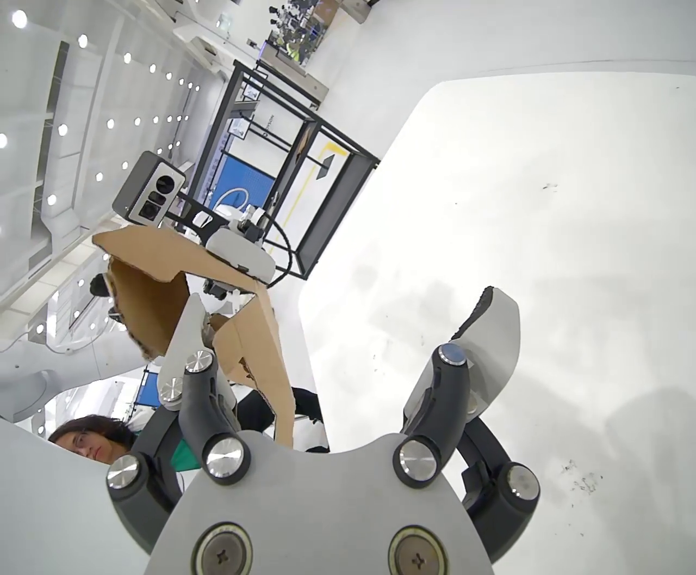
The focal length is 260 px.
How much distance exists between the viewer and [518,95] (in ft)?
1.061

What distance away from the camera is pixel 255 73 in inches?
41.53

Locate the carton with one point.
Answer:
(254, 349)

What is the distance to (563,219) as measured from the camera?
0.236 m

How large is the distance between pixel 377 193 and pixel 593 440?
19.84 inches

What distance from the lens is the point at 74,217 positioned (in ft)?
13.350

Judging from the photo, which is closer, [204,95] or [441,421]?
[441,421]

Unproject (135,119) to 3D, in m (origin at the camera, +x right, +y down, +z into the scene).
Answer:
(-3.563, -2.811, 4.480)

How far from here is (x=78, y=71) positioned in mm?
3065

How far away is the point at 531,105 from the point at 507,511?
1.368ft

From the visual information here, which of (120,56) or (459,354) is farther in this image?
(120,56)

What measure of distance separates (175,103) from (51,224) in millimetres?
3127

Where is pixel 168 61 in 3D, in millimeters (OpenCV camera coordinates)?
(-3096, -4007, 4588)

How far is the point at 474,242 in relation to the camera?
0.315 metres

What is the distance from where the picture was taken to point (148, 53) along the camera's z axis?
4062 mm

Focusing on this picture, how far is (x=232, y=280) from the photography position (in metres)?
0.193

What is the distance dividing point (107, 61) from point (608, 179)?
18.520ft

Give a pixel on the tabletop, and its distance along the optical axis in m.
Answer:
(516, 162), 0.299 m
